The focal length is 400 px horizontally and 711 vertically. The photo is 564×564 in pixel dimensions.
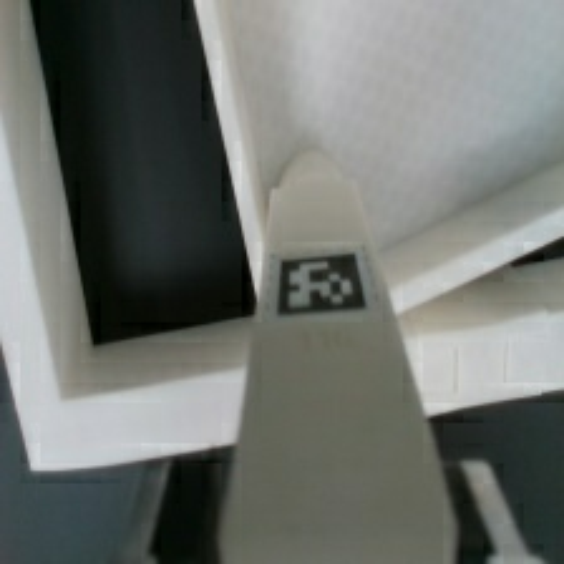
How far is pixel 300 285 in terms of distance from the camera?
93mm

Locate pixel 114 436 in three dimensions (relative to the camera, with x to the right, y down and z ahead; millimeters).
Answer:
(-75, 39, 174)

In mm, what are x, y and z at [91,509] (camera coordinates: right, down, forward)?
(-107, 72, 220)

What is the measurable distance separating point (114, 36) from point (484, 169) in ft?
0.531

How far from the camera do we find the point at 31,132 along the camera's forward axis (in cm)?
16.4

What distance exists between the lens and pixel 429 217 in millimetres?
178

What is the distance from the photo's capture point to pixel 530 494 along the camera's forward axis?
0.211m

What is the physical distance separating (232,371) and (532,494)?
0.164 metres

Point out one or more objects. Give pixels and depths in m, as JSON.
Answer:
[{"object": "panel", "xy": [404, 127], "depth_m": 0.171}]

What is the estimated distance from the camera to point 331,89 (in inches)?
6.63

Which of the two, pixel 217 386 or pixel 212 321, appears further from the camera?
pixel 212 321

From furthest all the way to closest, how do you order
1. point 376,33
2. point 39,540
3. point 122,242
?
point 39,540 > point 122,242 > point 376,33

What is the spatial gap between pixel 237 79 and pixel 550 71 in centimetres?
12.9

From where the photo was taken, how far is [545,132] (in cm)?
16.9

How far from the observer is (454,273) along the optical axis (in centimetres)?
15.6

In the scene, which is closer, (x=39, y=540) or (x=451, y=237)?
(x=451, y=237)

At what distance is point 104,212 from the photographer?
185 millimetres

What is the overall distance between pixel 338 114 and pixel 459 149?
53mm
